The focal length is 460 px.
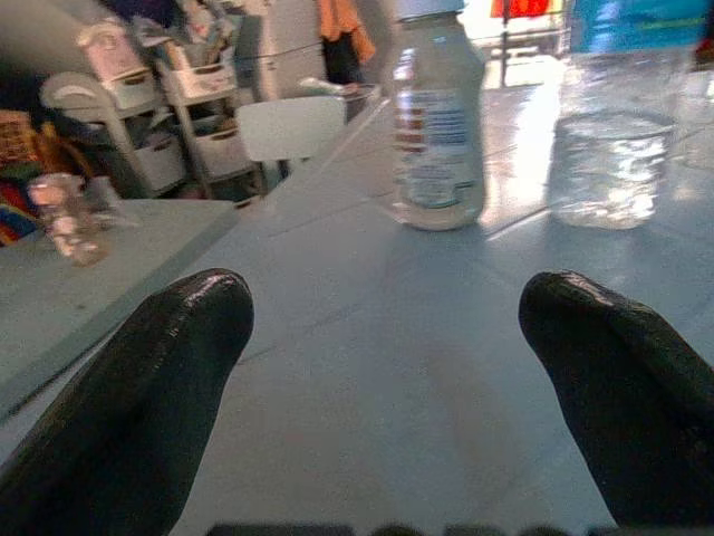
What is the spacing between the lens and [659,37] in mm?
215

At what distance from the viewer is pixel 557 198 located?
273 mm

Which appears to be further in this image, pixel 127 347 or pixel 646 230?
pixel 646 230

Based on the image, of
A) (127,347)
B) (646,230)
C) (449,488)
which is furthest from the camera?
(646,230)

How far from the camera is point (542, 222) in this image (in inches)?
11.28

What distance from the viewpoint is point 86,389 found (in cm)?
6.1

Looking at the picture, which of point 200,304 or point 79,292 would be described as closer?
point 200,304

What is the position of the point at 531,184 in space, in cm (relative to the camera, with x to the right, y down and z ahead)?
(13.1, -6.2, 34.2)

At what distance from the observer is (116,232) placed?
1.03 m

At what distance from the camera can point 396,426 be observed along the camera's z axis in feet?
0.53

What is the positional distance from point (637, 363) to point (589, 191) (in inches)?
8.61

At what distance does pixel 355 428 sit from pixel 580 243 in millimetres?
177

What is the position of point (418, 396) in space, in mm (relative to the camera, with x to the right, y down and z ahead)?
(23, 49, 171)

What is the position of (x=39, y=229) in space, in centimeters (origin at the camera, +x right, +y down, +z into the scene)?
(-80.0, -9.5, 113.7)

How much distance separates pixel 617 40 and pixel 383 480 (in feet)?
0.74

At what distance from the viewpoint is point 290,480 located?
0.15m

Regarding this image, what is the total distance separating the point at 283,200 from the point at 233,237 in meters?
0.07

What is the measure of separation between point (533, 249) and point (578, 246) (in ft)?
0.08

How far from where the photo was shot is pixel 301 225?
327 millimetres

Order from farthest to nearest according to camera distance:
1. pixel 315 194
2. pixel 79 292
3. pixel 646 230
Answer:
1. pixel 79 292
2. pixel 315 194
3. pixel 646 230

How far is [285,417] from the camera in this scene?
169 millimetres

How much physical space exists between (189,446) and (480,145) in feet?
0.79
